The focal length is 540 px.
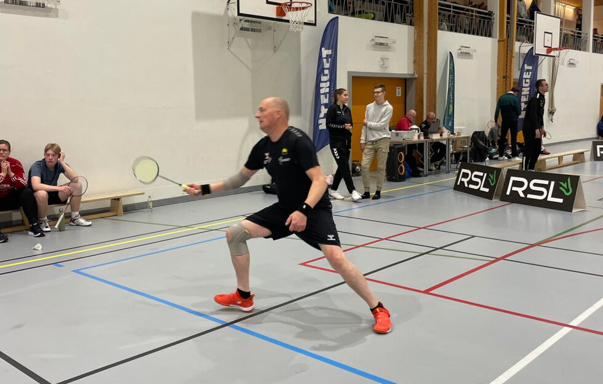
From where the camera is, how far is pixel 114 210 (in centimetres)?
862

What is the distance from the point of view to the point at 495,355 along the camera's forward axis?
3350 mm

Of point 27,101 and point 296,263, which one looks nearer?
point 296,263

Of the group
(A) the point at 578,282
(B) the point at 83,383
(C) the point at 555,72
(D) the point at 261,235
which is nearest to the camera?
(B) the point at 83,383

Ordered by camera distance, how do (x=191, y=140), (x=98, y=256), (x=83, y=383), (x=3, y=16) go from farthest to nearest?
(x=191, y=140)
(x=3, y=16)
(x=98, y=256)
(x=83, y=383)

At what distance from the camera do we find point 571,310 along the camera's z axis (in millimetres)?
4086

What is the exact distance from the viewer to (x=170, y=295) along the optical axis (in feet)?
15.2

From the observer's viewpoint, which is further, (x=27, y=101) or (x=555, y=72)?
(x=555, y=72)

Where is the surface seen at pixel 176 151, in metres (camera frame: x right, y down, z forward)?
(-2.22, -0.73, 9.61)

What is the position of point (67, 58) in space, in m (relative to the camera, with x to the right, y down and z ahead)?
(-3.51, -2.01, 8.08)

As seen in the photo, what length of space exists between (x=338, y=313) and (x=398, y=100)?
36.3 feet

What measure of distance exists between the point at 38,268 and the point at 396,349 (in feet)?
13.0

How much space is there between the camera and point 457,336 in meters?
3.65

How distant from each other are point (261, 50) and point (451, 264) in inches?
266

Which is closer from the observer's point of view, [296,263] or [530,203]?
[296,263]

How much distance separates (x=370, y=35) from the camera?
13.0 metres

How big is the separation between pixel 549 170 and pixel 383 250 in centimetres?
844

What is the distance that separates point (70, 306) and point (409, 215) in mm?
5097

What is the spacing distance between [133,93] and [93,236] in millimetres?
2839

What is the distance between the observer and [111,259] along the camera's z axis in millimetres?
5879

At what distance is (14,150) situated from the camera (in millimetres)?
7652

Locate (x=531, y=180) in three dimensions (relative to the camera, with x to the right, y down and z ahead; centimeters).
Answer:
(368, -19, 859)

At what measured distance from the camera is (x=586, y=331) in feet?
12.1
